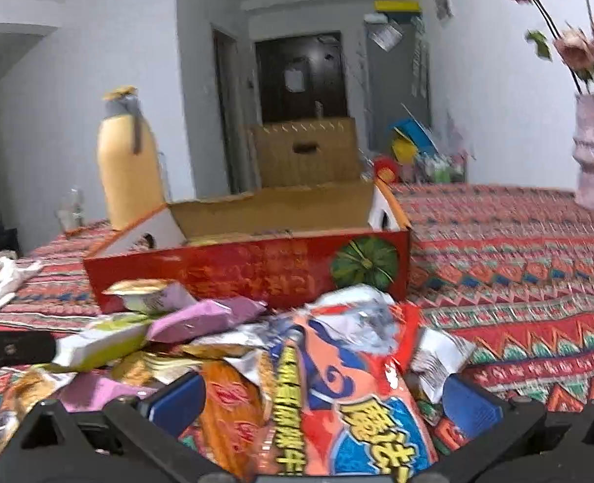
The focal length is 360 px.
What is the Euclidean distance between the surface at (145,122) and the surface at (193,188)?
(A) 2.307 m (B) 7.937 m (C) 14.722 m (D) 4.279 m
(A) 2.307 m
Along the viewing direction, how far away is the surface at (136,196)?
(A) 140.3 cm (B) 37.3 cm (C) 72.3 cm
(C) 72.3 cm
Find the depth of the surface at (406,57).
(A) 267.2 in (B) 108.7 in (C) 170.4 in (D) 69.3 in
(B) 108.7 in
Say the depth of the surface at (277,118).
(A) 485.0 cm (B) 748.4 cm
(A) 485.0 cm
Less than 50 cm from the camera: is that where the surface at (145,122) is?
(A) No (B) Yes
(A) No
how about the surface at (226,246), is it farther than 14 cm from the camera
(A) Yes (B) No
(A) Yes
